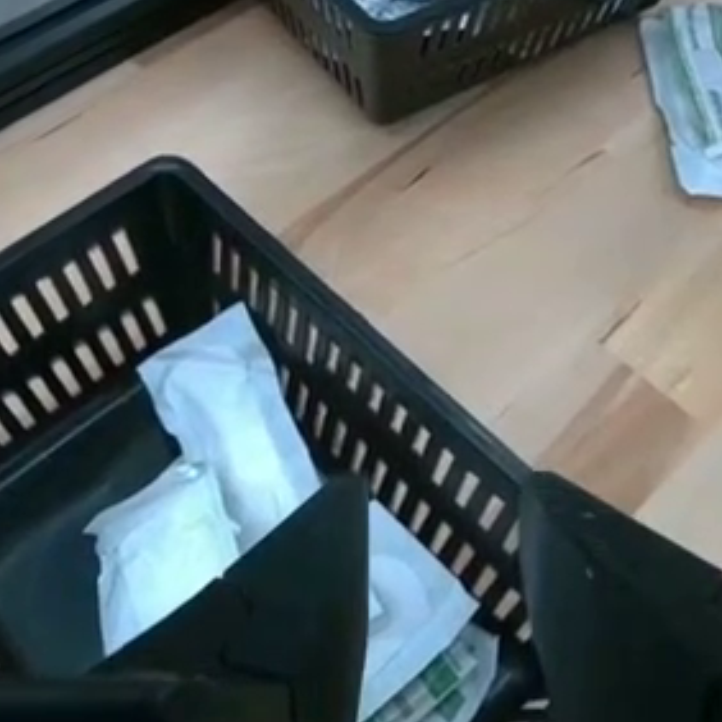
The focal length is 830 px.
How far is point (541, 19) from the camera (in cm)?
27.3
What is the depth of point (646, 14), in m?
0.32
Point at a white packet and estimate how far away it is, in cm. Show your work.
Location: (167, 541)
Opposite edges: (97, 590), (222, 504)
Span in pixels = √((222 − 97)² + (590 − 504)²) = 152 px
Actual span ≈ 3.3 cm
Distance from the camera = focal length × actual span / span in pixels = 830 × 3.3 / 152 = 18.0 cm
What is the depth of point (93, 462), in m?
0.21
